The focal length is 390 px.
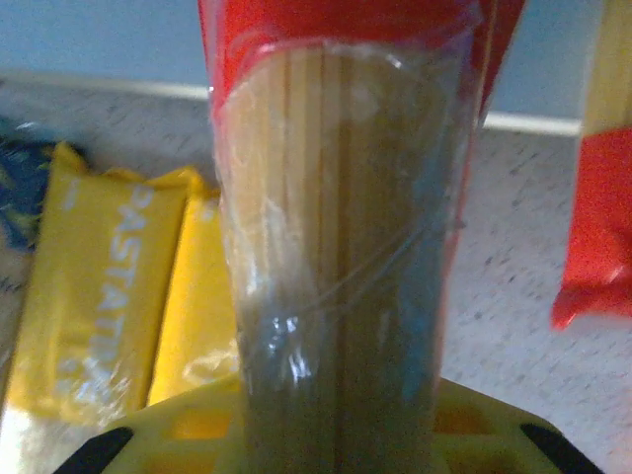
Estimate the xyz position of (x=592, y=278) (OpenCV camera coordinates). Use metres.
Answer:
(0.089, 0.012, 0.125)

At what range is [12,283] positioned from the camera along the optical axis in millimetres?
228

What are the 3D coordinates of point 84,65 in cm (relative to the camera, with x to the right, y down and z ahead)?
(-15.1, -11.4, 24.8)

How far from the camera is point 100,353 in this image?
0.716 feet

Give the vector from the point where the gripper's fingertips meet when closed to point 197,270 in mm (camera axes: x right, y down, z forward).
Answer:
(-67, -19, 117)

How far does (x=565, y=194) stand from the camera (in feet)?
0.705

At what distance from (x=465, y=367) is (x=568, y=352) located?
57mm

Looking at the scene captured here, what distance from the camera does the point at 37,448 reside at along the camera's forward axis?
0.729ft

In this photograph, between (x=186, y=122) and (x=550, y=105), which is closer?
(x=550, y=105)

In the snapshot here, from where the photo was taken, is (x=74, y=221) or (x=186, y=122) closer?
(x=74, y=221)

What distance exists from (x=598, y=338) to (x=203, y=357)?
0.218m

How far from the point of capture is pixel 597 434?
212 millimetres

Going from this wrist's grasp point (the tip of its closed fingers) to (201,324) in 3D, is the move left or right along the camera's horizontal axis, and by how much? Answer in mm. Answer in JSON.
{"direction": "left", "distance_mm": 64}

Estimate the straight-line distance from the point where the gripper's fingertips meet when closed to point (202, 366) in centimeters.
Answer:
13.5

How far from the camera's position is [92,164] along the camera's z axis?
24.8 centimetres

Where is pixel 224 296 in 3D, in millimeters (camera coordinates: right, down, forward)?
(-49, 30, 205)

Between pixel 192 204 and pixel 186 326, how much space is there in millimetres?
67

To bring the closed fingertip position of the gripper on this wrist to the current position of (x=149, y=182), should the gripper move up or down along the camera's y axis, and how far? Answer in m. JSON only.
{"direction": "up", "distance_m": 0.068}

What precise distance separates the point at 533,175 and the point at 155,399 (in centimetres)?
25.1

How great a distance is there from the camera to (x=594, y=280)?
124mm

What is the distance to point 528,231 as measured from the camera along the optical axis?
21.7 cm

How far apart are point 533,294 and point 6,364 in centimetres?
31.3

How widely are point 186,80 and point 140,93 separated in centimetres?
3.2

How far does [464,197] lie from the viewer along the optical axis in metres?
0.217
